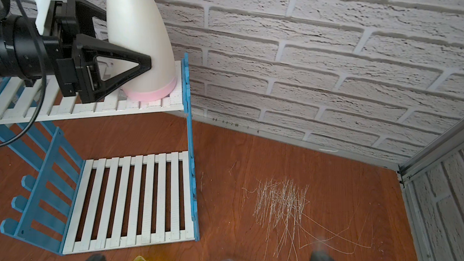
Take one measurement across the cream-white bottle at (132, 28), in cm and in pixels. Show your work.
Physical size ≈ 6.8 cm
Endpoints: (108, 35), (162, 21)
Size in the image = √((162 − 108)² + (35 − 21)²) = 56 px
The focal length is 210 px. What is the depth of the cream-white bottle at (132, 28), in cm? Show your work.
Distance = focal length × physical size / size in the image = 210 × 6.8 / 56 = 25.5 cm
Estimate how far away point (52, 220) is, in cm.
41.5
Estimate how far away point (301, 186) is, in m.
0.554
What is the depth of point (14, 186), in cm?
54.5
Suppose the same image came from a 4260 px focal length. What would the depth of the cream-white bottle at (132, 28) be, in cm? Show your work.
Distance = focal length × physical size / size in the image = 4260 × 6.8 / 56 = 517.3 cm
